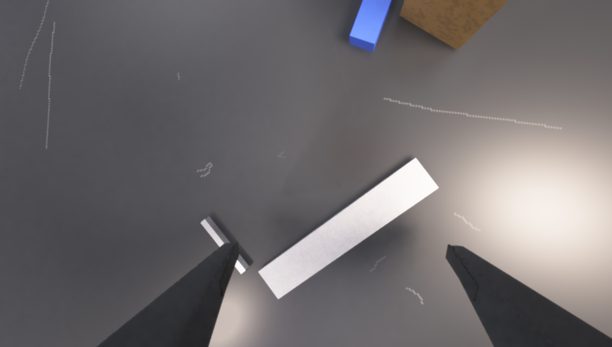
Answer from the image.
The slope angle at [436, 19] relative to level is 90°.
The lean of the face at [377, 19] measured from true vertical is 90°.
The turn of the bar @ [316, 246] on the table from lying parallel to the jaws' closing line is 38°.
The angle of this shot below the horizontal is 81°.
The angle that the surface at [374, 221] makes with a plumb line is 90°.
